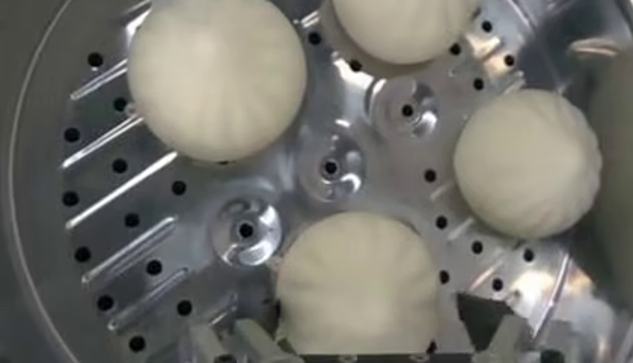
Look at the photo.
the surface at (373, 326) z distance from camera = 22.5 centimetres
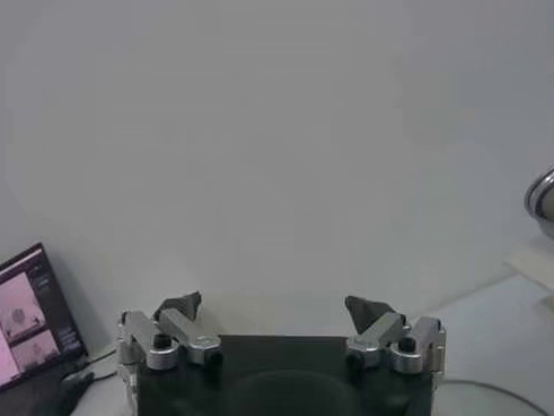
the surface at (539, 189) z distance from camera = 40.9 centimetres
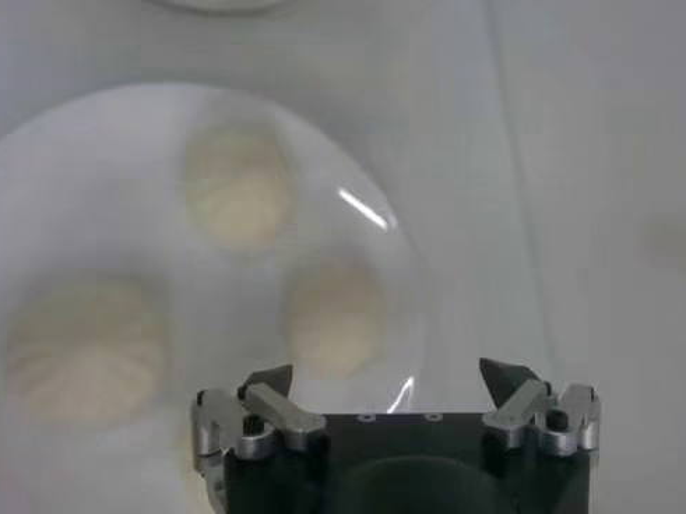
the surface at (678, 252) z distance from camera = 39.6 centimetres
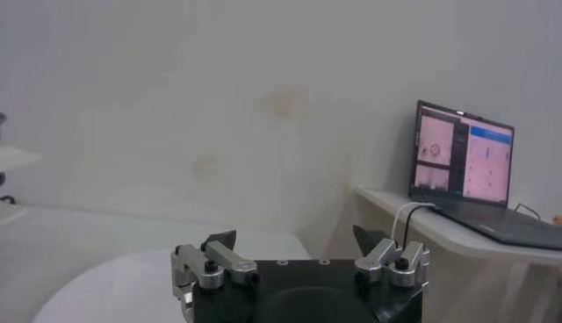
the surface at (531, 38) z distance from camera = 82.9 centimetres
